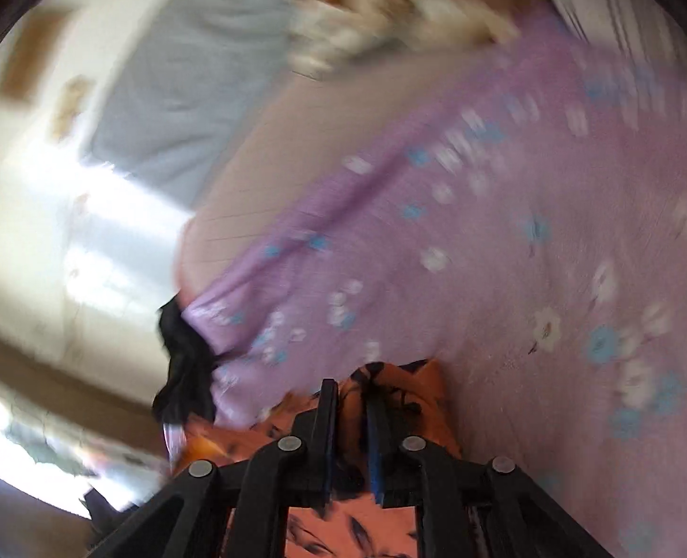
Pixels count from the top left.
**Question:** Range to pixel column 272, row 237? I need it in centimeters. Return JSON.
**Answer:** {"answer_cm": 41}

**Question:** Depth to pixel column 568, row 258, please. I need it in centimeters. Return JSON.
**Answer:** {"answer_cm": 16}

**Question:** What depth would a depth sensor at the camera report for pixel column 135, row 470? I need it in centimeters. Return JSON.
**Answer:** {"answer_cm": 76}

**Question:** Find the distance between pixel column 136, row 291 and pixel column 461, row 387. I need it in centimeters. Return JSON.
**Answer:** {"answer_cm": 180}

